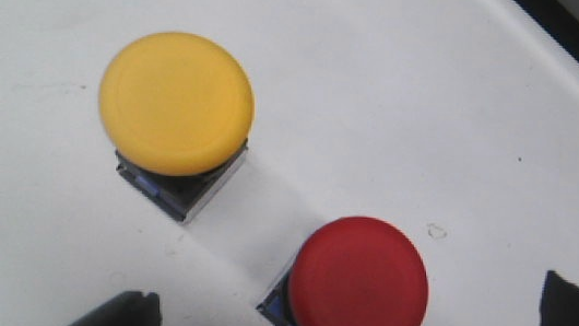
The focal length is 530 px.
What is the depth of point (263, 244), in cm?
21.1
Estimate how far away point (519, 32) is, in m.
0.263
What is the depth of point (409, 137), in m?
0.236
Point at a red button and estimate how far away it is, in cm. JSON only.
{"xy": [357, 279], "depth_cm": 14.2}
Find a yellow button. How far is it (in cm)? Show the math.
Location: (176, 94)
Edge pixels: (99, 104), (252, 104)
Apparent span = 252 - 99 = 153 px
Physical span: about 3.8 cm
Depth = focal length * physical span / apparent span = 530 * 3.8 / 153 = 13.2 cm
